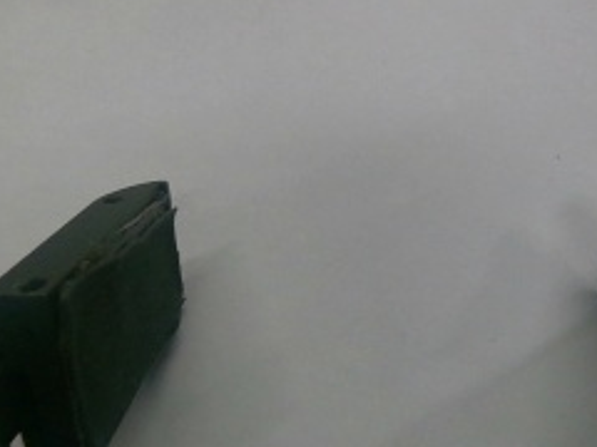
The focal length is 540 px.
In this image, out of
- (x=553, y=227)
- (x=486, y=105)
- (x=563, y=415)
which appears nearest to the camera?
(x=563, y=415)

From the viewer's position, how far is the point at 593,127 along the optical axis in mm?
124

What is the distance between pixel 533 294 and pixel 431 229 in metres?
0.02

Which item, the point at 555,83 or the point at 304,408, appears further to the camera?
the point at 555,83

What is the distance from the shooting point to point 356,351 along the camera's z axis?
98 mm

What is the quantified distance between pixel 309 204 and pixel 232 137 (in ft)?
0.09

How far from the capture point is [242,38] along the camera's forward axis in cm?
15.0

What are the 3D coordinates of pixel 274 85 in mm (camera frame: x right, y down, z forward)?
(-6, -35, 139)

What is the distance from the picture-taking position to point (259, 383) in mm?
96

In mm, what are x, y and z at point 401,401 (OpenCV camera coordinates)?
(18, 31, 92)

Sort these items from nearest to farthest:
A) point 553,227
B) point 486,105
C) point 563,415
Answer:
point 563,415 < point 553,227 < point 486,105

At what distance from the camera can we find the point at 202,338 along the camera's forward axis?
102 millimetres

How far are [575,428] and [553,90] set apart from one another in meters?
0.09

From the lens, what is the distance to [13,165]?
0.13 meters

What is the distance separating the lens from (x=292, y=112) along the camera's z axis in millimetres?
133

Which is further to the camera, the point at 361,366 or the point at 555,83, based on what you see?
the point at 555,83

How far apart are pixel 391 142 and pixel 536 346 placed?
0.183 feet

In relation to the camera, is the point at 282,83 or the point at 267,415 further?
the point at 282,83

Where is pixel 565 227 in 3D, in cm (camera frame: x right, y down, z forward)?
(5.7, 0.1, 10.9)

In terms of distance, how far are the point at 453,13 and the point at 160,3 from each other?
0.277ft

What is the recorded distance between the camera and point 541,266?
10.4 centimetres

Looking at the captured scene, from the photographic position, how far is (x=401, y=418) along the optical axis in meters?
0.09

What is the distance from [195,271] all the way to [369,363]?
0.04 m
